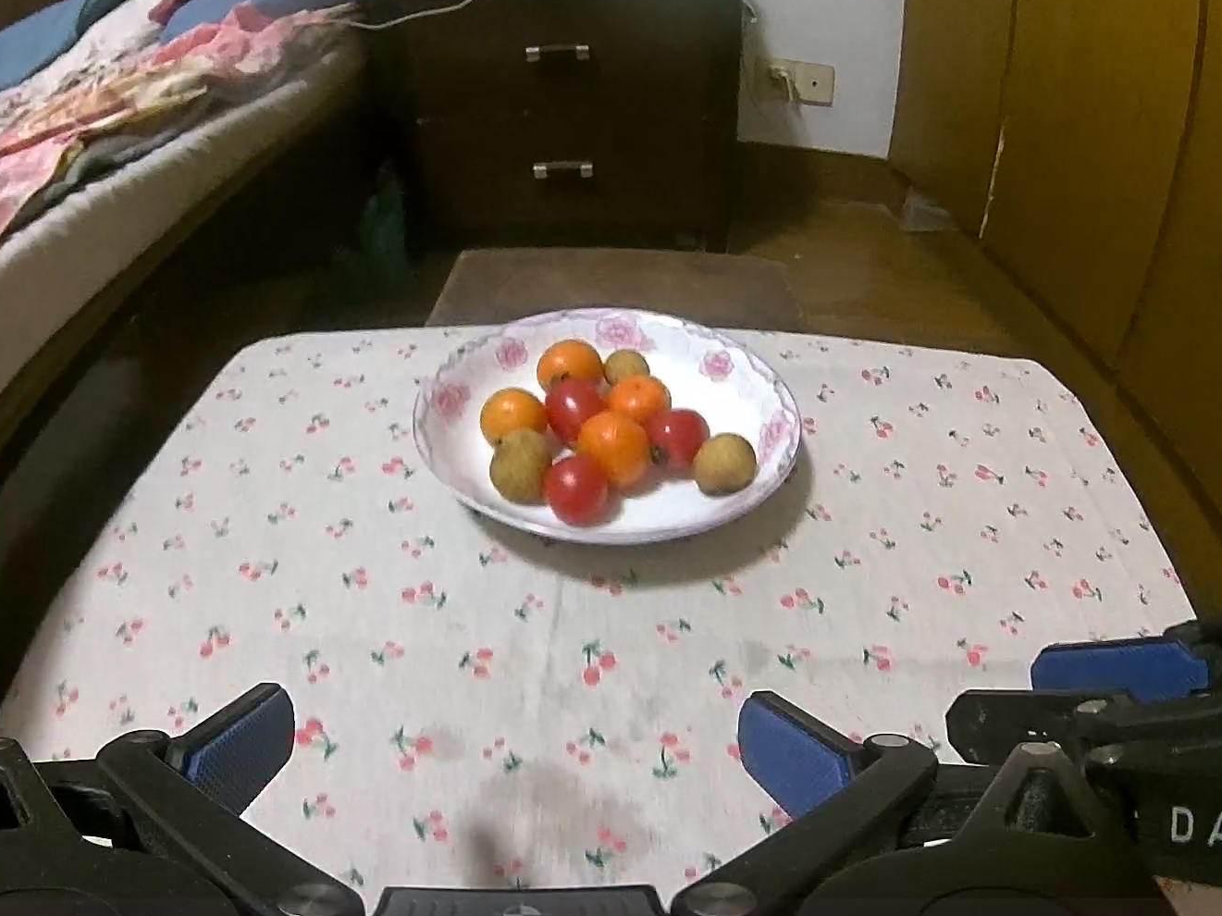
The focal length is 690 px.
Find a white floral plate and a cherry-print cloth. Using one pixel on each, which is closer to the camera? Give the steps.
White floral plate: pixel (709, 375), depth ~ 36.2 cm
Cherry-print cloth: pixel (514, 709), depth ~ 25.1 cm
Compare the depths: 25.1 < 36.2
Answer: cherry-print cloth
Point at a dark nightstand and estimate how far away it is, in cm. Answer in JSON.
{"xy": [571, 107], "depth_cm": 90.0}
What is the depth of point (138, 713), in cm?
25.0
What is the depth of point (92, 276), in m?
0.352
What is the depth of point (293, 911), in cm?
6.1
